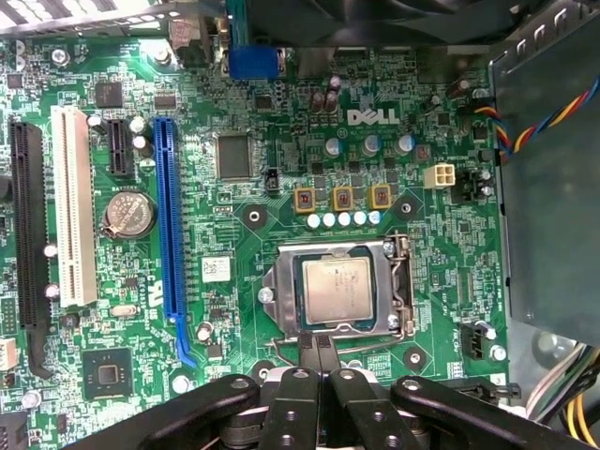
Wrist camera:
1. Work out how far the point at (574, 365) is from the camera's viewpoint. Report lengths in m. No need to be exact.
0.18 m.
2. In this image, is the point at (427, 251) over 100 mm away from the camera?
Yes.
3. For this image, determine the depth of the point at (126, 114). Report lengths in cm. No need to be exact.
17 cm.
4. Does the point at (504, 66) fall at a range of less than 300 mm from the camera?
Yes.
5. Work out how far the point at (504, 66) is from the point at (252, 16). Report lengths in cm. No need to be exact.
15 cm.
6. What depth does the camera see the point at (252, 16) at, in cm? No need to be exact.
11 cm.
